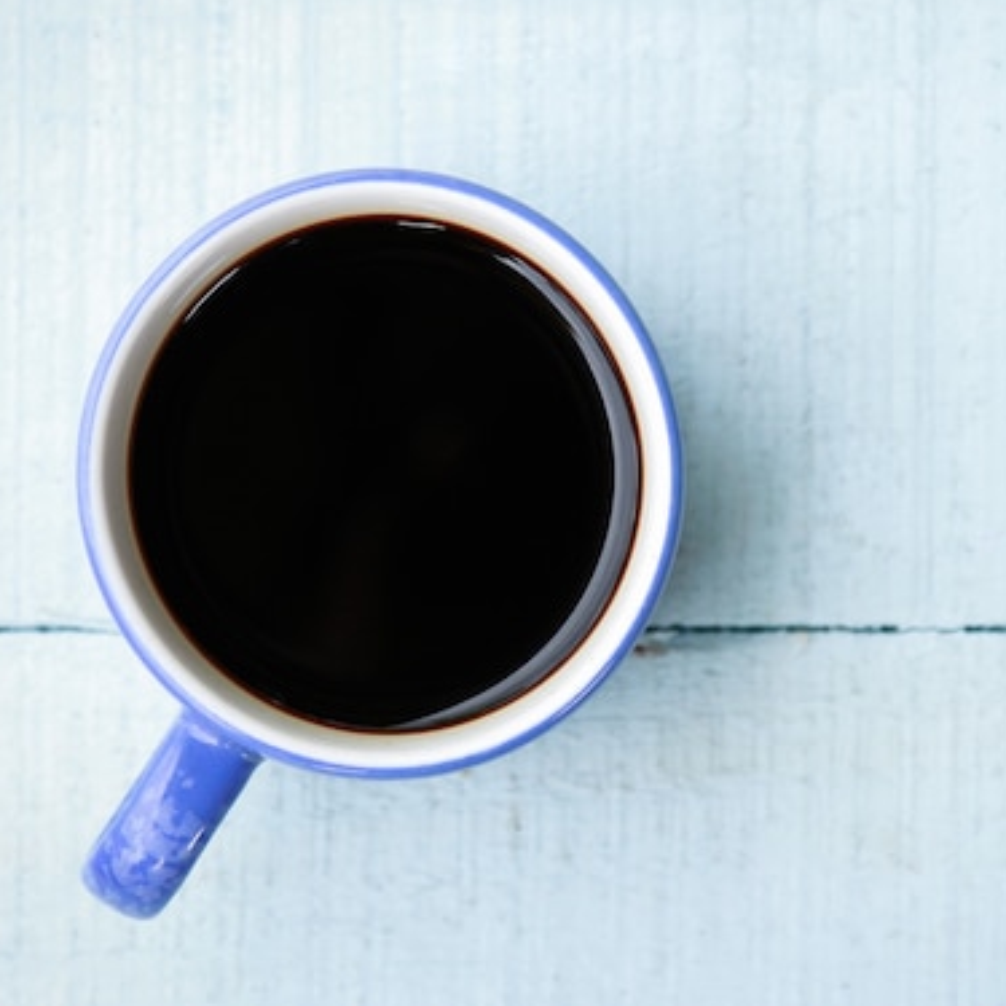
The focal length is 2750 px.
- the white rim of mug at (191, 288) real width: 8.2 cm
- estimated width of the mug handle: 1.3 cm
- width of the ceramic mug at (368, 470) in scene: 8.5 cm
